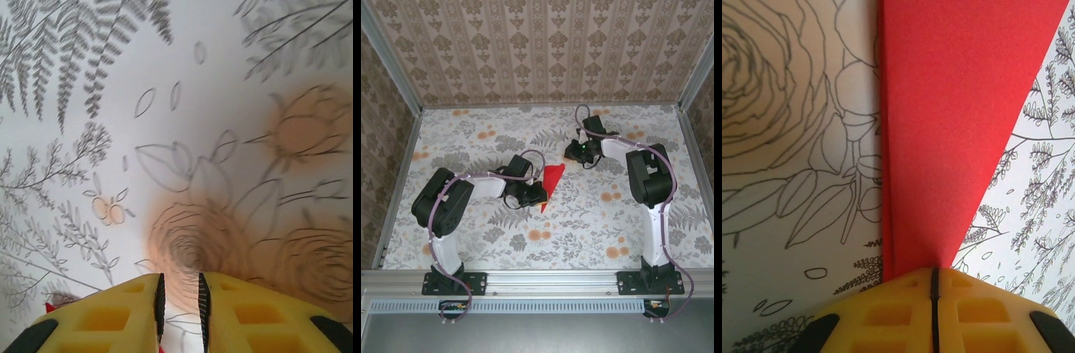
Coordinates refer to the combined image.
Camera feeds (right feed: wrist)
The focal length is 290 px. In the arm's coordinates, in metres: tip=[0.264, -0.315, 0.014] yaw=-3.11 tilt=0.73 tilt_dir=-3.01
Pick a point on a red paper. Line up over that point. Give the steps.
Red paper: pixel (956, 132)
Where the gripper would land: (930, 278)
Gap right in the picture ~ 0.007 m
Gap up in the picture ~ 0.049 m
Picture right, in the arm's axes = (cos(yaw), sin(yaw)) = (cos(-3.11), sin(-3.11)) = (-1.000, -0.032)
Picture up, in the arm's axes = (-sin(yaw), cos(yaw)) = (0.032, -1.000)
Move = gap right * picture right + gap up * picture up = 0.007 * (-1.000, -0.032) + 0.049 * (0.032, -1.000) = (-0.005, -0.049) m
Target = tip + move = (0.264, -0.315) + (-0.005, -0.049) = (0.259, -0.364) m
Length of the move = sqrt((-0.005)**2 + (-0.049)**2) = 0.049 m
Already lined up (within 0.02 m)? 0.049 >= 0.02, so no
